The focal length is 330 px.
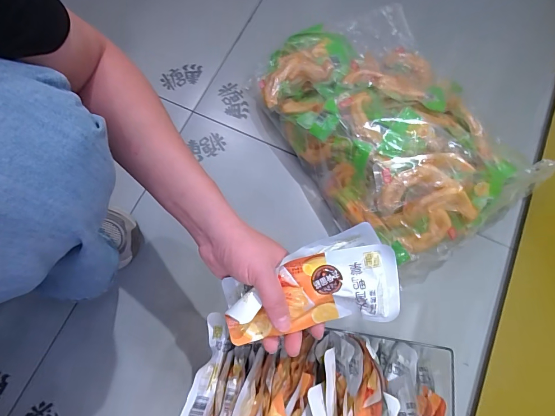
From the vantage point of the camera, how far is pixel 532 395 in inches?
21.79

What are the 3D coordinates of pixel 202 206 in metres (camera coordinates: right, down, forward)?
(-0.071, -0.002, 0.315)

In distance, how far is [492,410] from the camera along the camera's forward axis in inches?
22.63

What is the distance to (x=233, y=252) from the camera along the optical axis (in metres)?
0.306

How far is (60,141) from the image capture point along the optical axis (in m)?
0.171

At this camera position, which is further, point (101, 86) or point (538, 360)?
point (538, 360)

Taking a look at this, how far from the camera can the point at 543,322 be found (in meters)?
0.567

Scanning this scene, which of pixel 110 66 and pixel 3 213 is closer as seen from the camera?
pixel 3 213

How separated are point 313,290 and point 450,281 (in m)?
0.358

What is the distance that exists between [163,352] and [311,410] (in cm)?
26.6

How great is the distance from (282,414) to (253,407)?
0.170 feet

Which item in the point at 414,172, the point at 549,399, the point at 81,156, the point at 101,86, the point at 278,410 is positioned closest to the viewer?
the point at 81,156

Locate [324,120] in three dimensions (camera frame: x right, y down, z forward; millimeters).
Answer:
(73, -137, 518)

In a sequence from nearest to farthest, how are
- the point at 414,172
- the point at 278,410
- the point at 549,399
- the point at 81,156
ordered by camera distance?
the point at 81,156, the point at 278,410, the point at 414,172, the point at 549,399

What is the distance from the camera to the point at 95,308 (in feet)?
1.698

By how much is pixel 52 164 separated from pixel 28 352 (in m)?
0.496

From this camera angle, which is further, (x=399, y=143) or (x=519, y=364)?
(x=519, y=364)

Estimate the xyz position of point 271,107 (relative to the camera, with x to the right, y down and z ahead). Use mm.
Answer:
(-11, -174, 577)

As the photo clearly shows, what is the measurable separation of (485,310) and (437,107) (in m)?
0.337

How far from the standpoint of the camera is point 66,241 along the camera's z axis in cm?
20.1

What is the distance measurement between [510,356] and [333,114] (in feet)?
1.727

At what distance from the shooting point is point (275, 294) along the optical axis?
301mm

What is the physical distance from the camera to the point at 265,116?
0.601m
